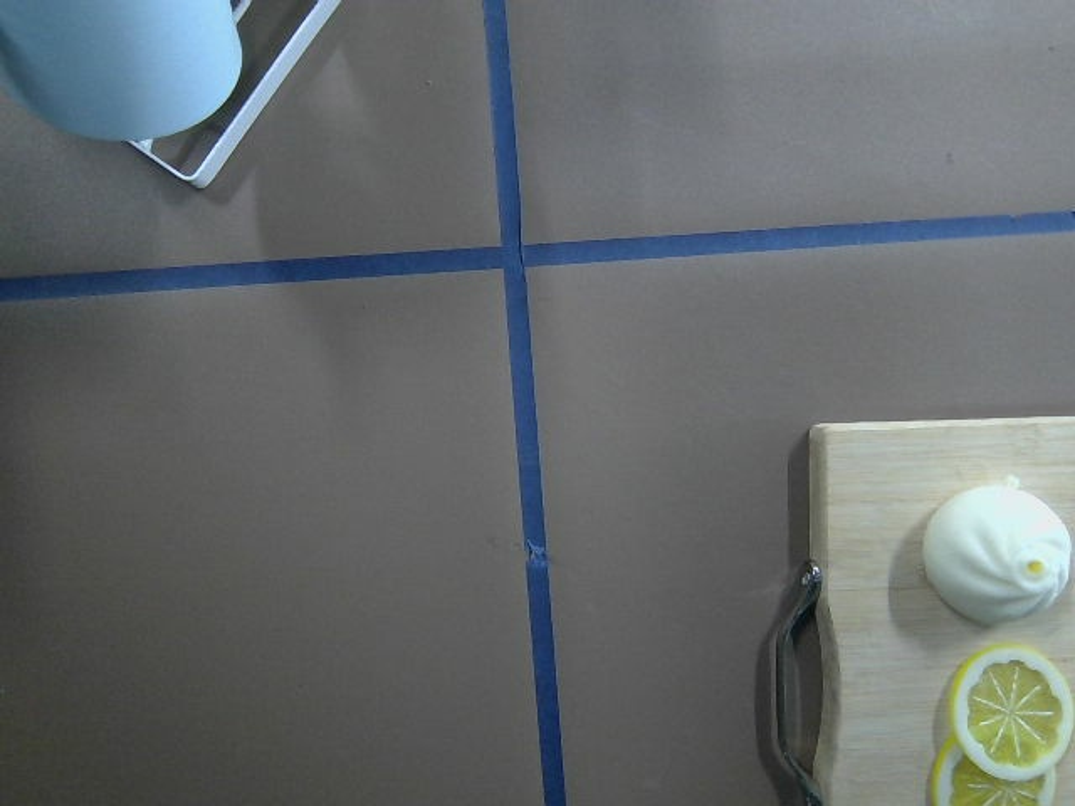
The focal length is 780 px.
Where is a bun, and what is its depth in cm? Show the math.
Position in the image: (1000, 551)
Edge pixels: (974, 487), (1018, 617)
Size in pixels = √((1018 - 974)² + (617 - 487)²) = 137 px
True size ≈ 5.6 cm
Depth = focal length · true size / size in pixels = 780 · 5.6 / 137 = 31.9 cm
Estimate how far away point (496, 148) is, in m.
0.35
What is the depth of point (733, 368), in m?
0.36
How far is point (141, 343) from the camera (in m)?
0.34
